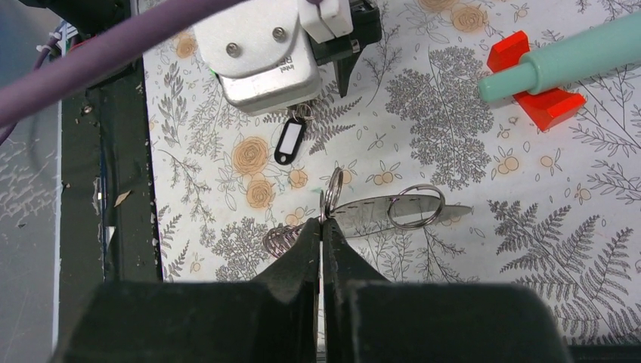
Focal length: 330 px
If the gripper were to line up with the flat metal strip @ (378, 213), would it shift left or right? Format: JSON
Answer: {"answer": "right"}
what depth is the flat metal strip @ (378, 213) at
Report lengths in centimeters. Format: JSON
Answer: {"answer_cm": 26.9}
